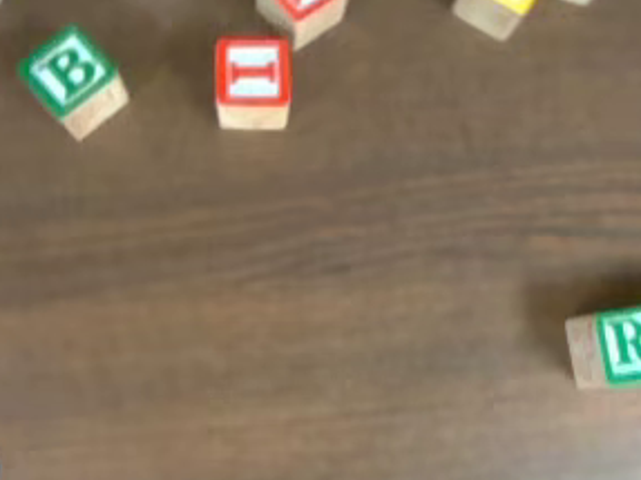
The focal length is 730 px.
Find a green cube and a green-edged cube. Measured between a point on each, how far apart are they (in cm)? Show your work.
Green cube: at (630, 331), depth ≈ 29.9 cm
Green-edged cube: at (70, 72), depth ≈ 29.3 cm
Difference across the image ≈ 25.3 cm
Depth difference = 29.9 − 29.3 = 0.6 cm
Distance = √(difference across the image² + depth difference²) = √(25.3² + 0.6²) = 25.3 cm
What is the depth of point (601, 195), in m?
0.343
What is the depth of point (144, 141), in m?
0.321
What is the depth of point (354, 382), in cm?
31.1
